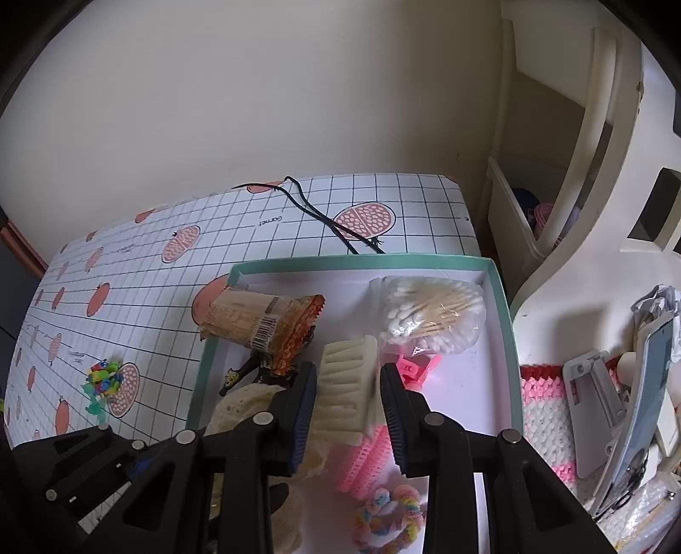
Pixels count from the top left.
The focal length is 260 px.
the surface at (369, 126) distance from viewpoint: 33.0 cm
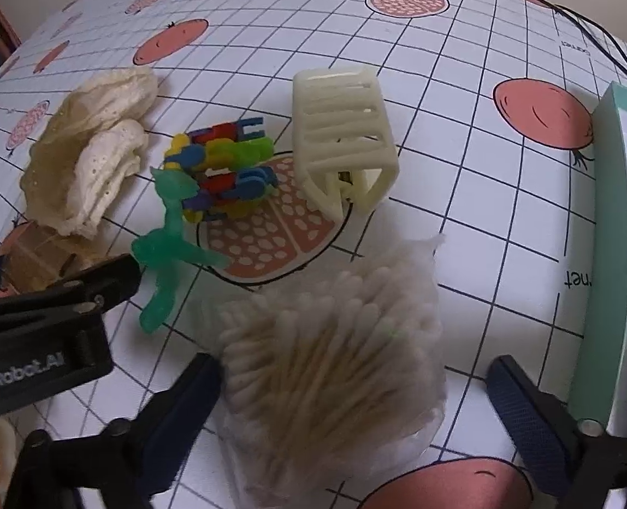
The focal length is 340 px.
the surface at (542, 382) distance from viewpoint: 10.2 cm
